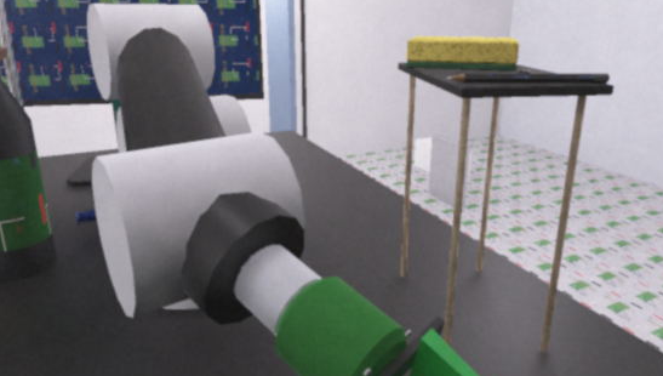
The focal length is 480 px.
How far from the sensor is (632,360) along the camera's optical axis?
45.8 cm

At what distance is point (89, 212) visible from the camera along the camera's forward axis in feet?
2.364

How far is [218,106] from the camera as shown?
52.6 cm

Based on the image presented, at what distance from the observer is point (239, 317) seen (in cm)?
32.9

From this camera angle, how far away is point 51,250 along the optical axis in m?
0.623

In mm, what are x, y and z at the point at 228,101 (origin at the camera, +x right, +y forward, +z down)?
(-115, 537, -97)

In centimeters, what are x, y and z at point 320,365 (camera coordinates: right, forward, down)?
(-0.5, 25.5, 9.1)

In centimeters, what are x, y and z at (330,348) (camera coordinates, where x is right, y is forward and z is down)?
(-0.1, 25.4, 8.2)

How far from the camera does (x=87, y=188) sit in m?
0.891

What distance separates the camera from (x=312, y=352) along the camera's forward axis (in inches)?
10.17

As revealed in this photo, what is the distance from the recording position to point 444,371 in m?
0.265

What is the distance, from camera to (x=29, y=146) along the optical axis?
0.571 metres

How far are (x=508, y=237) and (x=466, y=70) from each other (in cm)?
239.5
